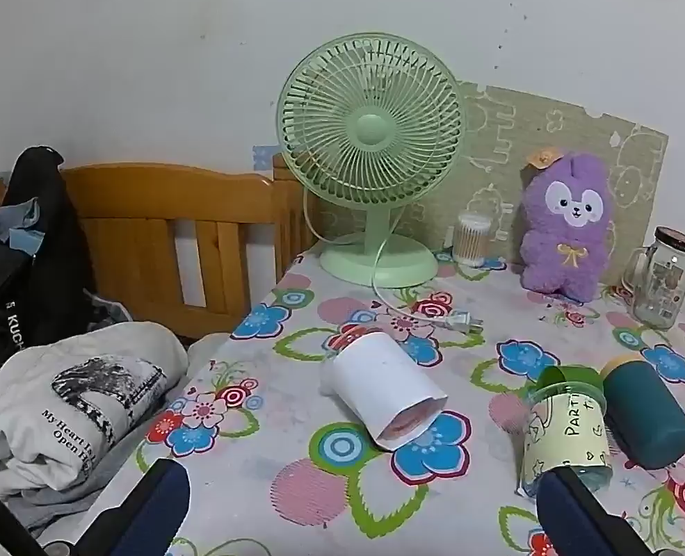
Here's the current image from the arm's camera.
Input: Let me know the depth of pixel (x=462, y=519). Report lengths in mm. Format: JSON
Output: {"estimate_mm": 257}
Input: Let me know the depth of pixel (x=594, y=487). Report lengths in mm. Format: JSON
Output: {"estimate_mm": 242}
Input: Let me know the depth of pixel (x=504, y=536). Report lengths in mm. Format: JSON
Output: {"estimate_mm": 240}
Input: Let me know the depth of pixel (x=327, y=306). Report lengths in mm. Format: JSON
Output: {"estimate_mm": 526}
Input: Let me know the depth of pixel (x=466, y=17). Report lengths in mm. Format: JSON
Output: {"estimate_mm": 555}
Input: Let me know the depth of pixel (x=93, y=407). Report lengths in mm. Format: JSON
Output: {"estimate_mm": 438}
